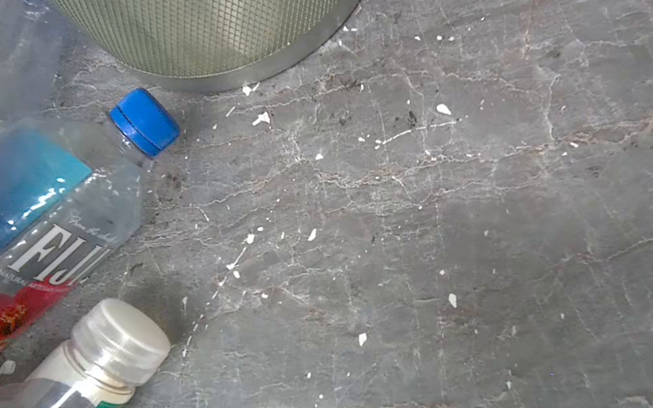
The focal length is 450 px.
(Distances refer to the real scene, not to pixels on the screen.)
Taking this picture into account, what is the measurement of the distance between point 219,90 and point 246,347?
0.154 m

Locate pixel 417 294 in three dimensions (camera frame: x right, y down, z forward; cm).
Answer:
(4.8, 4.5, 22.8)

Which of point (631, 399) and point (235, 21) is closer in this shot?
point (631, 399)

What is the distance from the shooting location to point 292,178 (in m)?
0.273

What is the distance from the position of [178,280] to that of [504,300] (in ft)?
0.593

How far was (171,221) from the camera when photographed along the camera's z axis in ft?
0.940

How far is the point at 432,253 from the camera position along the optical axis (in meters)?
0.234

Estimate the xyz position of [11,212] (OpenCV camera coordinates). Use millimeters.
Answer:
(-145, 5, 241)

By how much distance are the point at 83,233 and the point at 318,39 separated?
166 millimetres

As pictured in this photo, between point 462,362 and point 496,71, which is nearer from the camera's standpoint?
point 462,362

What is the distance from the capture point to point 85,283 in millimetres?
288

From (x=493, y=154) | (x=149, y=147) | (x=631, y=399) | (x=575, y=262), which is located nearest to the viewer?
(x=631, y=399)

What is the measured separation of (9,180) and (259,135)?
0.402ft

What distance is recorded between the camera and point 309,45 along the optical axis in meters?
0.294

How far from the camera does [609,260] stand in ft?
0.674

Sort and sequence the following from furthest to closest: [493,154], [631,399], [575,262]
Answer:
[493,154]
[575,262]
[631,399]

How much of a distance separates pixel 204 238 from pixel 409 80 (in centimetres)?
14.9

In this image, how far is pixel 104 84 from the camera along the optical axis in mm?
340

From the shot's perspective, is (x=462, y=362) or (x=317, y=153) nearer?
(x=462, y=362)

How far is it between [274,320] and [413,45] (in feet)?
0.570

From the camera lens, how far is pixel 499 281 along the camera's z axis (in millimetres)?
218

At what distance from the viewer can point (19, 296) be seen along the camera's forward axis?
24.7cm

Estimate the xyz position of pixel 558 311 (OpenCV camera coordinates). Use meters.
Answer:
(0.115, 0.050, 0.205)
